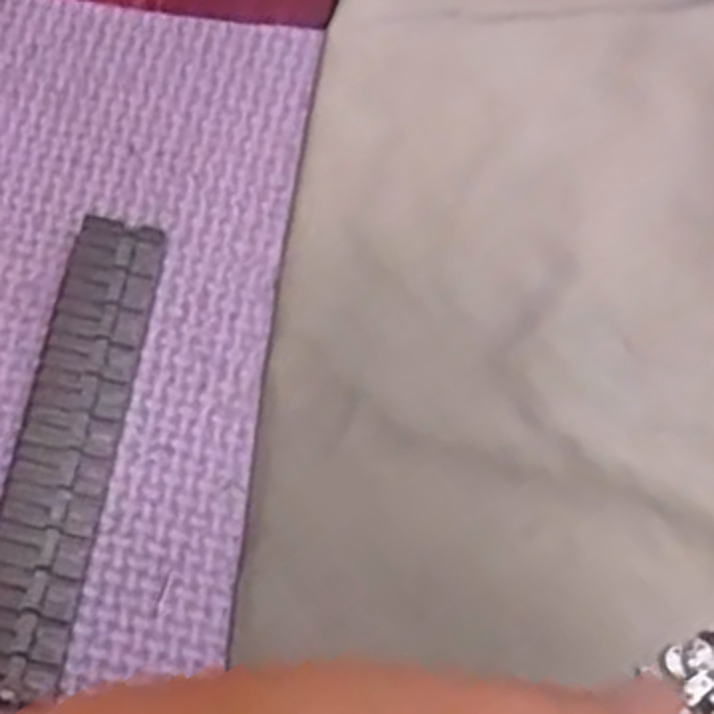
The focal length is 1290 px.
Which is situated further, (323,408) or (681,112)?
(681,112)

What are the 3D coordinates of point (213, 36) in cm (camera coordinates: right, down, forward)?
(-3.3, -7.5, 29.7)

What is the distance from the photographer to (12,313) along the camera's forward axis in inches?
10.43

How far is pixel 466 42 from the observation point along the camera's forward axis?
30.2 cm

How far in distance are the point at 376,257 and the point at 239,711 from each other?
14.3cm

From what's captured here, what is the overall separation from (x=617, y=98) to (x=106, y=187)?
0.385 ft

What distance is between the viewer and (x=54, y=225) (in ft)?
0.899

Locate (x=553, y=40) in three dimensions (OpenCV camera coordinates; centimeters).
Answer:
(4.5, -7.3, 30.4)

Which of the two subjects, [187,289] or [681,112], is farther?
[681,112]

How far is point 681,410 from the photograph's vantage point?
10.76 inches

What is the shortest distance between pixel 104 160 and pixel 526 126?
0.310 feet

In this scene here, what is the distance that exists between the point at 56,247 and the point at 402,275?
0.074m

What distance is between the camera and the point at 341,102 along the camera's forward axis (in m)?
0.292

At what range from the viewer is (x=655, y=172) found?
29.5cm

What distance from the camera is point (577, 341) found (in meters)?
0.276

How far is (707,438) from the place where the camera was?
27.2 centimetres

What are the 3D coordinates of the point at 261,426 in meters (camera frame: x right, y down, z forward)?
(-0.019, 0.014, 0.262)

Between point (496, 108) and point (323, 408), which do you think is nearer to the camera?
point (323, 408)

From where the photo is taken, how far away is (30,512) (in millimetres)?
242

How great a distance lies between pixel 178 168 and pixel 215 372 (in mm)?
50

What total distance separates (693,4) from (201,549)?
17.2cm
